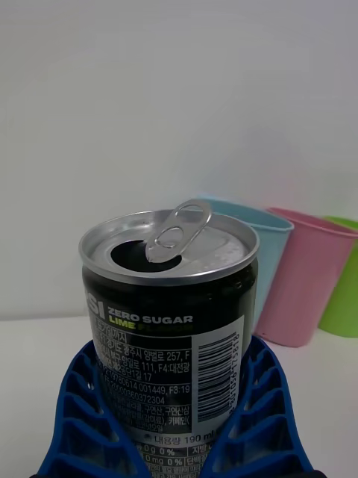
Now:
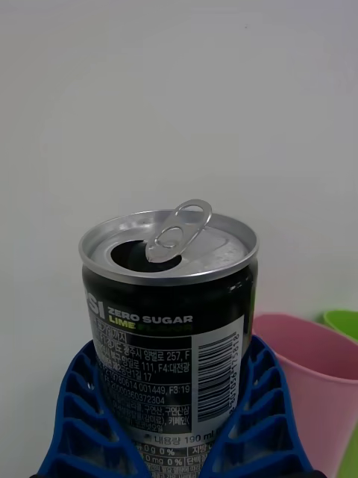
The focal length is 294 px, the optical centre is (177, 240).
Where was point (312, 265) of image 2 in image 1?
[318, 174]
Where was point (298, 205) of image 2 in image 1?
[311, 121]
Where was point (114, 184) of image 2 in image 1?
[180, 85]
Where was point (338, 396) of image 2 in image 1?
[330, 245]
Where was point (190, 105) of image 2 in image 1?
[237, 29]
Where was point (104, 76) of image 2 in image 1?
[179, 0]
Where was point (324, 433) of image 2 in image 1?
[318, 274]
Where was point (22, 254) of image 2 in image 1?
[118, 130]
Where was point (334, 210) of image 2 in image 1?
[339, 129]
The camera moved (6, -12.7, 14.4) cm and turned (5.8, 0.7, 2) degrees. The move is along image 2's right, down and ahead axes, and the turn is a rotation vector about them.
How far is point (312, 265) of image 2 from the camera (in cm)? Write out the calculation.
In image 1: (318, 174)
Lens distortion: small
With the camera's turn undone = (318, 174) rotated by (-5.8, -0.7, -2) degrees = (309, 200)
Disparity in y = 200 − 265 = -65 px
Pixels from centre = 200 − 240 = -40 px
Depth = (focal length × move down − pixels from centre × move ahead) / disparity = (294 × (-12.7) − (-40) × 14.4) / (-65) = (-3733.8 − (-576)) / (-65) = -3157.8 / (-65) = 48.6 cm
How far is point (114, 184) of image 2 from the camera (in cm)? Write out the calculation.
In image 1: (180, 85)
Lens distortion: small
With the camera's turn undone = (180, 85) rotated by (-5.8, -0.7, -2) degrees = (172, 121)
Disparity in y = 121 − 184 = -63 px
Pixels from centre = 121 − 240 = -119 px
Depth = (focal length × move down − pixels from centre × move ahead) / disparity = (294 × (-12.7) − (-119) × 14.4) / (-63) = (-3733.8 − (-1713.6)) / (-63) = -2020.2 / (-63) = 32.1 cm
